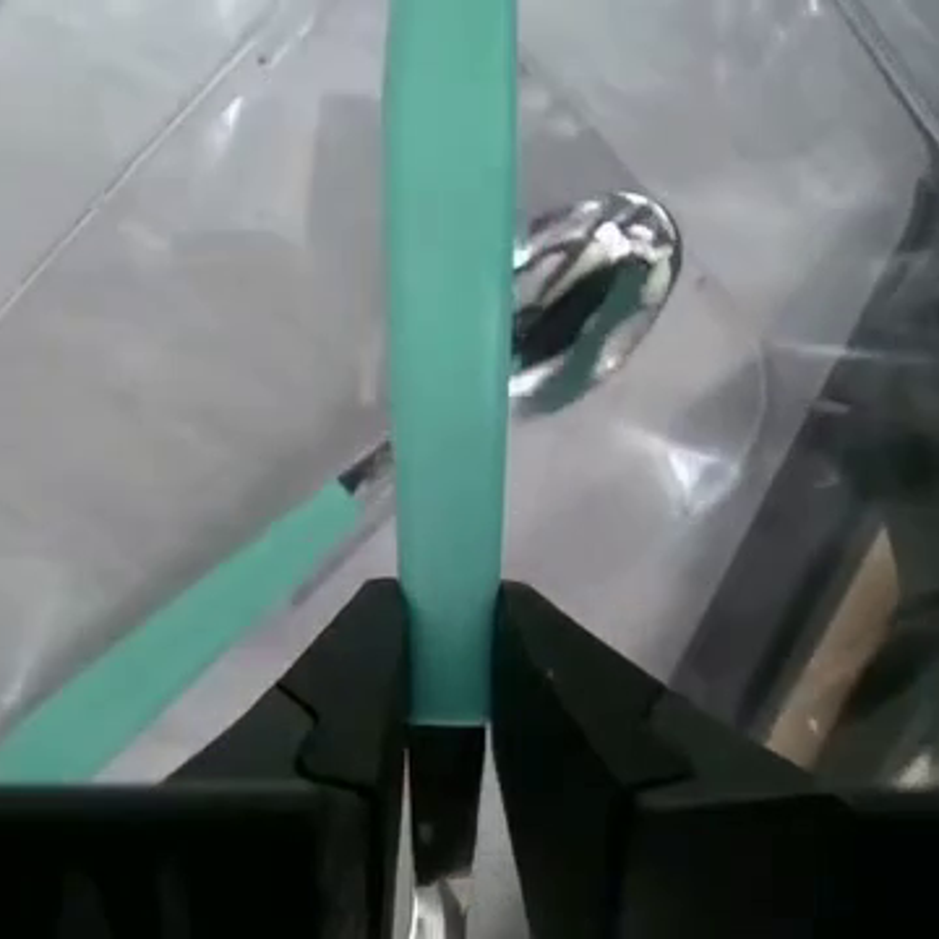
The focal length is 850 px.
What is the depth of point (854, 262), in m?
0.203
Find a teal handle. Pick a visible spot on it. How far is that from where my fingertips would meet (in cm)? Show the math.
Where the fingertips would meet: at (443, 621), depth ≈ 10.9 cm
Teal handle: at (449, 61), depth ≈ 8.1 cm
Forward = object depth − fingertip depth = 8.1 − 10.9 = -2.8 cm
Right of the fingertips ≈ -0.2 cm
Down from the fingertips ≈ -5.9 cm
Distance = √(forward² + right² + down²) = √((-2.8)² + (-0.2)² + (-5.9)²) = 6.5 cm
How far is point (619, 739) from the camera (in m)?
0.066
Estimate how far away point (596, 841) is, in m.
0.066
